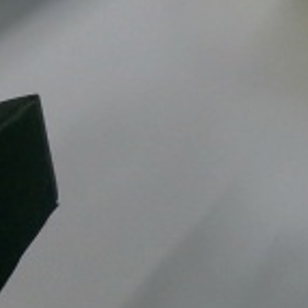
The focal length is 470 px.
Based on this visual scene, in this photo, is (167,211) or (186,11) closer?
(167,211)

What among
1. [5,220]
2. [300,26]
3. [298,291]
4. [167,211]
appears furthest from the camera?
[300,26]

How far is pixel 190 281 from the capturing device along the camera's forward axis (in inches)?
5.31

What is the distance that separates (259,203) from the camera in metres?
0.141

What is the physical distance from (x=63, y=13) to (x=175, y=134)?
79 millimetres

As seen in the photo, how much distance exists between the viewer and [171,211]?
14.7 centimetres

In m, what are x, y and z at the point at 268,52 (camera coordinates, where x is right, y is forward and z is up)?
(0.043, 0.170, 0.038)

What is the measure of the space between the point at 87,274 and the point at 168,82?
0.235 ft

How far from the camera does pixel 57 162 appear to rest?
164 millimetres

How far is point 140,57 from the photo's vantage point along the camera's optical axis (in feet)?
0.591

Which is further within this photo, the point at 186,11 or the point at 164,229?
the point at 186,11

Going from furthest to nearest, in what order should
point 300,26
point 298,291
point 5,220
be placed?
point 300,26, point 298,291, point 5,220

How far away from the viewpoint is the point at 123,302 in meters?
0.136

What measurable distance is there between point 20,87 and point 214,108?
0.074 metres

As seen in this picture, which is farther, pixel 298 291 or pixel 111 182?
pixel 111 182

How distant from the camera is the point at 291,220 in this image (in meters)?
0.137

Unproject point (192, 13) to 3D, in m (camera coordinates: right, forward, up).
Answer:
(0.016, 0.187, 0.057)

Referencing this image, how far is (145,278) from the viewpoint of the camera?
0.138m

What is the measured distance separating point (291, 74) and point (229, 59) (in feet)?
0.079

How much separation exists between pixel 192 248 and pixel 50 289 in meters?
0.042

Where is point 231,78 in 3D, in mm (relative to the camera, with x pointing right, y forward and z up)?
(28, 167, 27)

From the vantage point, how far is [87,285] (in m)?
0.141

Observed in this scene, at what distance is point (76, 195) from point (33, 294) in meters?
0.031
